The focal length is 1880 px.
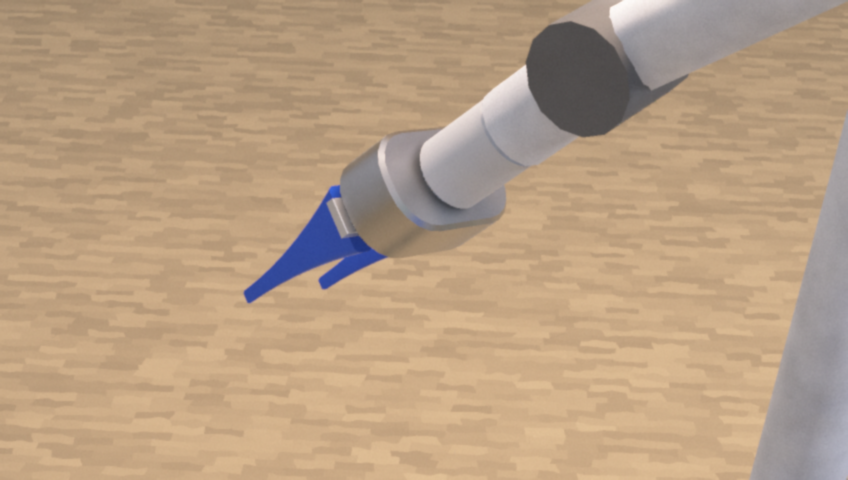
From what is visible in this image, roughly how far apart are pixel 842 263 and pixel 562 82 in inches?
6.43

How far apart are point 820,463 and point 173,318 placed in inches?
26.07

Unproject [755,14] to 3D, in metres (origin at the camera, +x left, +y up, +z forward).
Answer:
(-0.144, 0.098, 0.819)

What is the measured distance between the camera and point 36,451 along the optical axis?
4.187 ft

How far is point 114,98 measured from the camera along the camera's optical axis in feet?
5.703

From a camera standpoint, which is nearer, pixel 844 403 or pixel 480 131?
pixel 844 403

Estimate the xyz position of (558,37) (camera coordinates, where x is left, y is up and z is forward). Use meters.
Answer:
(-0.064, 0.096, 0.891)

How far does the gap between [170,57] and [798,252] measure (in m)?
0.643

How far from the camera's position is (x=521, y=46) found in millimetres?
1876

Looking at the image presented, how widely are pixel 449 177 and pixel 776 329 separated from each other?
55.3cm

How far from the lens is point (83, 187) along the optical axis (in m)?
1.592

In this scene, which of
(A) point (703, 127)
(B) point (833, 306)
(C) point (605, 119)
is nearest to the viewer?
(B) point (833, 306)

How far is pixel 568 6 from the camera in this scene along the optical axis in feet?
6.453

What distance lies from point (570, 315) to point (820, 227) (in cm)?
62.5

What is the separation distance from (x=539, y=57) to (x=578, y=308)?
0.580m

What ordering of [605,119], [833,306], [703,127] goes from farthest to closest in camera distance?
1. [703,127]
2. [605,119]
3. [833,306]

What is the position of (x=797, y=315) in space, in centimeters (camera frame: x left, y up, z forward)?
(-17.0, -3.4, 85.9)

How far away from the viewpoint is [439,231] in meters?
0.974

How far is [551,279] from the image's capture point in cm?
149.6

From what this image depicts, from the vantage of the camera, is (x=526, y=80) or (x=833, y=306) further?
(x=526, y=80)

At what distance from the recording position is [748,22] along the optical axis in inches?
32.48

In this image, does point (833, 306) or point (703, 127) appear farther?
point (703, 127)

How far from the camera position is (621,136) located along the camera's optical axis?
1716mm
